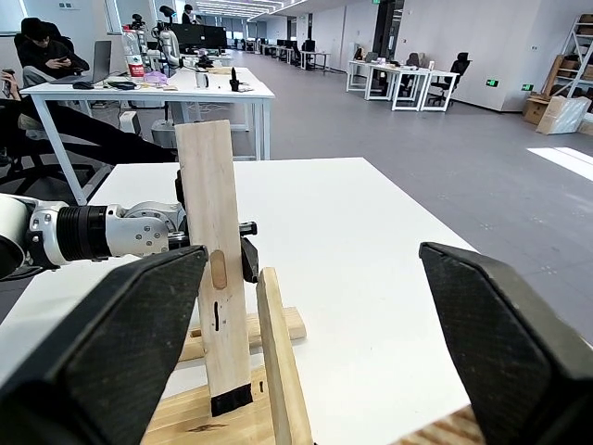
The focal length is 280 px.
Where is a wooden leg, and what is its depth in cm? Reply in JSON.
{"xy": [205, 147], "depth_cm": 19.8}
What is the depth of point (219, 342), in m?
0.232
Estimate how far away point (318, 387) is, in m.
0.290
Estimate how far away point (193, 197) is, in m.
0.201
